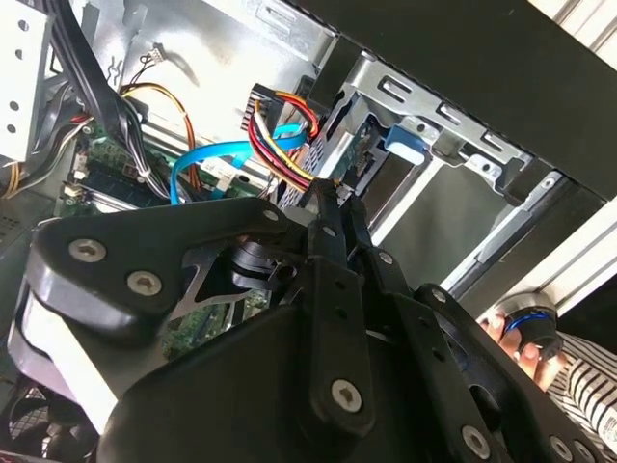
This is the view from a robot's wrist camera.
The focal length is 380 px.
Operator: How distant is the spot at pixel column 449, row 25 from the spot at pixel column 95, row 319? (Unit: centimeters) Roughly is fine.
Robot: 13 centimeters
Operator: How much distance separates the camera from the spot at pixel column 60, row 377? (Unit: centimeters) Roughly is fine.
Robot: 7 centimeters
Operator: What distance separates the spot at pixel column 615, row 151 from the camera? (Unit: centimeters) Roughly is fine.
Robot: 15 centimeters
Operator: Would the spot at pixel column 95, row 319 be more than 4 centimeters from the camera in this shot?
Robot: yes
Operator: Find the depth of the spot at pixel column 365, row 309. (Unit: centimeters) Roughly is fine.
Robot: 11 centimeters
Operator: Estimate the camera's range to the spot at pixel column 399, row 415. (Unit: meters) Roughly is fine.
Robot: 0.07 meters
